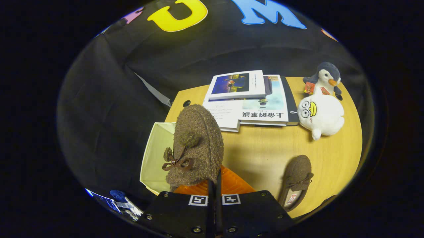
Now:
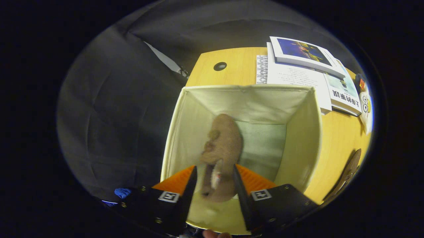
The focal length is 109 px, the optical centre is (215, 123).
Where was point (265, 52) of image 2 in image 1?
hidden
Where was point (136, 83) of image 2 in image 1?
[134, 111]
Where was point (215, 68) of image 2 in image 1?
[184, 105]
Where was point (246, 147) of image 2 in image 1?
hidden
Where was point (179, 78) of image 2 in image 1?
[166, 109]
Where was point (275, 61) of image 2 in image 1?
[209, 100]
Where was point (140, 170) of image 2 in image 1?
[133, 177]
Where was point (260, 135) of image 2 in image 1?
hidden
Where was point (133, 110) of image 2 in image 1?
[132, 131]
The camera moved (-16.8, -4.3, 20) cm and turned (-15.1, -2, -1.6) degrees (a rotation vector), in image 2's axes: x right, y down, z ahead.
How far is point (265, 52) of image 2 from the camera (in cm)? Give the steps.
In image 1: hidden, so can't triangulate
Estimated depth ≈ 32.5 cm
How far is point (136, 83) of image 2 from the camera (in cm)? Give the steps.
In image 1: (134, 111)
Lens distortion: too large to triangulate
Estimated depth ≈ 48.6 cm
